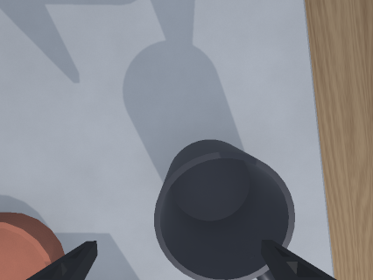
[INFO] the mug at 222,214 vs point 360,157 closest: The mug at 222,214.
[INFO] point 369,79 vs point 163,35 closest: Point 163,35.
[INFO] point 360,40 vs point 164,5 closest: Point 164,5.
